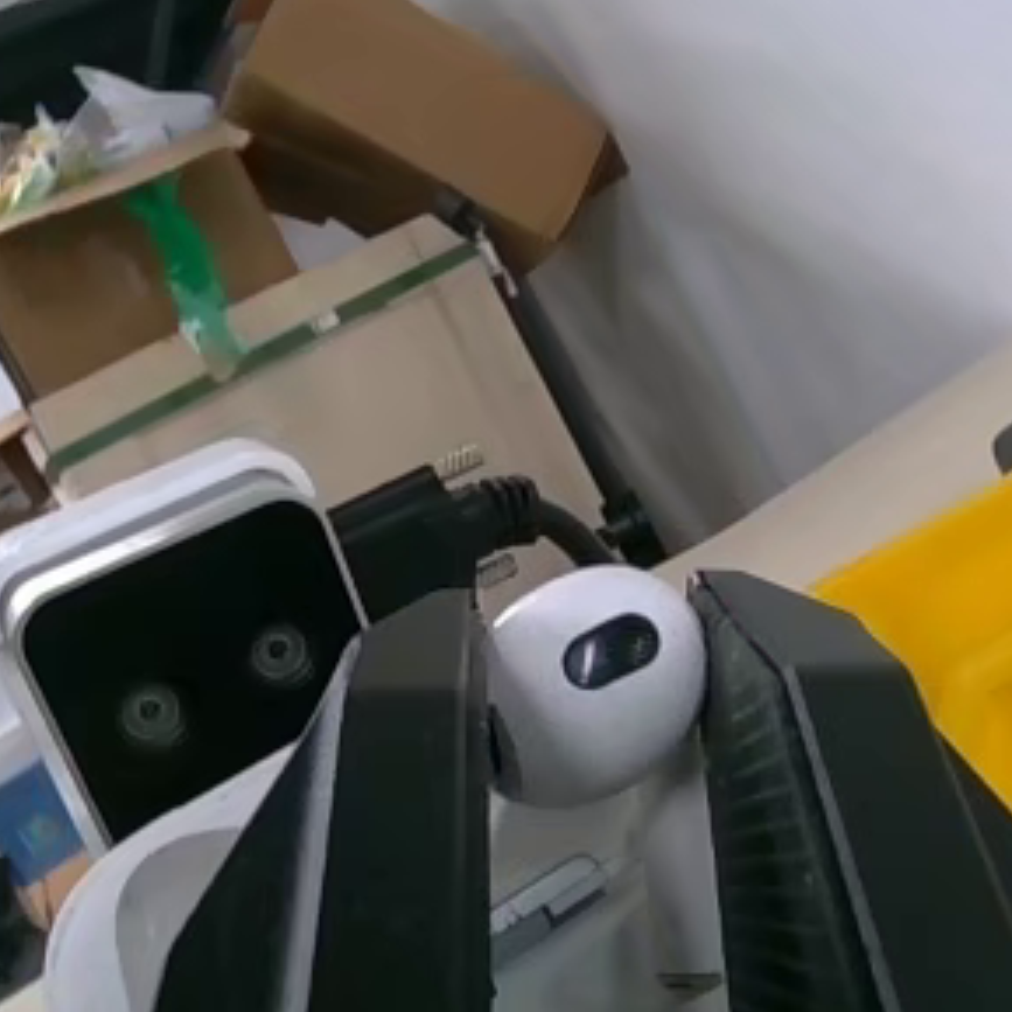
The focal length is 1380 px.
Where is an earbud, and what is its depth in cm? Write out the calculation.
Location: (600, 653)
Edge pixels: (598, 569), (598, 800)
Size in pixels = 800 - 569 = 231 px
True size ~ 1.6 cm
Distance from the camera = focal length * true size / size in pixels = 1380 * 1.6 / 231 = 9.6 cm
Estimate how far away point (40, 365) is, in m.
1.061
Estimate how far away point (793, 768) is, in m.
0.074
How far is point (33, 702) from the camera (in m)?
0.170
